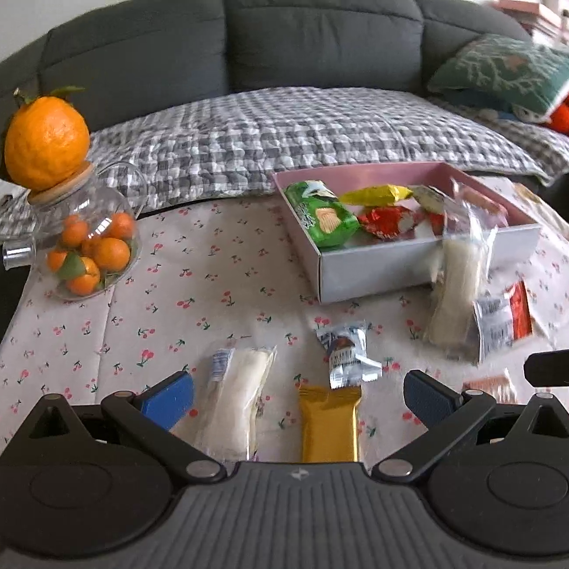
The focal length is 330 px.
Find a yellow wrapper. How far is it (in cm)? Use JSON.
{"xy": [328, 412], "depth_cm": 20.1}
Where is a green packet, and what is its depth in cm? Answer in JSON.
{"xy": [326, 220], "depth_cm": 29.2}
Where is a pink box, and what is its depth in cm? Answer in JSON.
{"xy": [363, 267], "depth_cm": 24.3}
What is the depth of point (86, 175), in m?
0.27
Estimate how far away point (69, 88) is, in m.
0.22
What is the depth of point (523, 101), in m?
0.53
